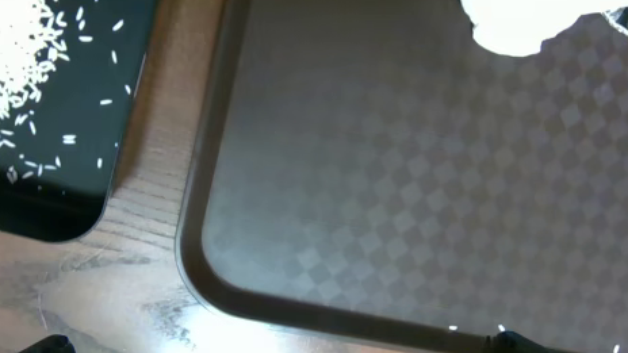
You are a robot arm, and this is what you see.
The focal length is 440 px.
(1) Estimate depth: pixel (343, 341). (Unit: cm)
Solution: 28.5 centimeters, roughly.
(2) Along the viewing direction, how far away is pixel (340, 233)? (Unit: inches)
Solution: Approximately 10.9 inches.
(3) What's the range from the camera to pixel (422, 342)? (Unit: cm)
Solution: Maybe 29.4 centimeters.
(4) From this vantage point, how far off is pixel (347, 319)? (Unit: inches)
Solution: I'd estimate 11.2 inches.
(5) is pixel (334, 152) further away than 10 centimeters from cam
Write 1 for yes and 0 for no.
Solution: 1
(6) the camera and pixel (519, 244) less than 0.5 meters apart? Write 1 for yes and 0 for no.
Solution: 1
